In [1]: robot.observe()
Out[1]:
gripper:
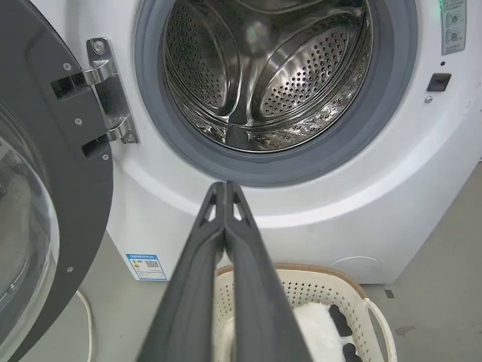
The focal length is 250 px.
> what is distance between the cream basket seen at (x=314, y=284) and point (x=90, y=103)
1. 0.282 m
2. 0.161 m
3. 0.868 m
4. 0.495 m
4.
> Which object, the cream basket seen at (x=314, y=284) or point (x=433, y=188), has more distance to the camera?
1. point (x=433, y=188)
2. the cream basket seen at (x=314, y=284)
2.
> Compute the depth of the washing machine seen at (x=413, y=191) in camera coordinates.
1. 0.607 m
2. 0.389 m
2.
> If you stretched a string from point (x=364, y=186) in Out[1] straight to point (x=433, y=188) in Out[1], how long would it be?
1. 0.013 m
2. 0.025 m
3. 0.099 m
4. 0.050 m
3.
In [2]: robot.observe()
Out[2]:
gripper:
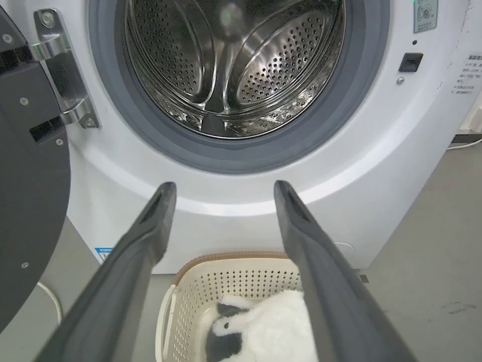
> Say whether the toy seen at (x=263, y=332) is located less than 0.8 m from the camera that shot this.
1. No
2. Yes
2.
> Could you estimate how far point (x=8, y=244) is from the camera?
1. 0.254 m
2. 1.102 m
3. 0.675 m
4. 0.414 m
1.
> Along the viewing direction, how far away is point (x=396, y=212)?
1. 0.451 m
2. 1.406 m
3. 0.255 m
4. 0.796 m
1.
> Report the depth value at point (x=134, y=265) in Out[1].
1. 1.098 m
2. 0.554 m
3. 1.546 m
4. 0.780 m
2.
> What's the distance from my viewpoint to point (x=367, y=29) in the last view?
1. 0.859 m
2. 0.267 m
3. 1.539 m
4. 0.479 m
2.
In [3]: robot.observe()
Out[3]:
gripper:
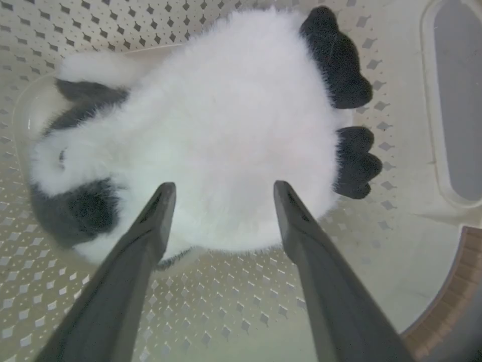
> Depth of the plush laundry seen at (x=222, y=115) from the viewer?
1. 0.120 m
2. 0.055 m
1.
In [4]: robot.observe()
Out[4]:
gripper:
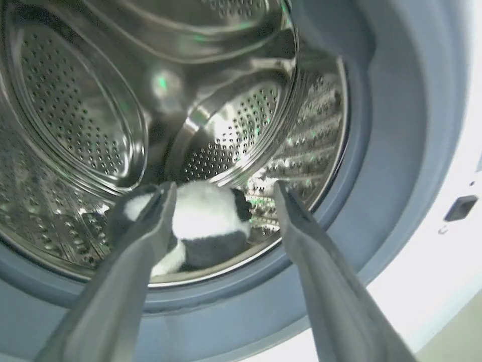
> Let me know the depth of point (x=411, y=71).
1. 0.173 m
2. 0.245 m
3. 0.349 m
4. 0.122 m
4.
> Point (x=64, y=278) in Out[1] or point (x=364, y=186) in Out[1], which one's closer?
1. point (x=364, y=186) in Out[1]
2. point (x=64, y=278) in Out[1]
2.
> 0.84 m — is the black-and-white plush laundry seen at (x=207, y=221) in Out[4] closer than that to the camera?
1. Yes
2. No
1.
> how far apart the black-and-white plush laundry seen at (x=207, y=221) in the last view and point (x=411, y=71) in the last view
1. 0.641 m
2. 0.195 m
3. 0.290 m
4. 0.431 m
3.
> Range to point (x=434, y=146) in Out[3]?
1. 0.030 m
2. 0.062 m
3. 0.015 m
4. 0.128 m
4.
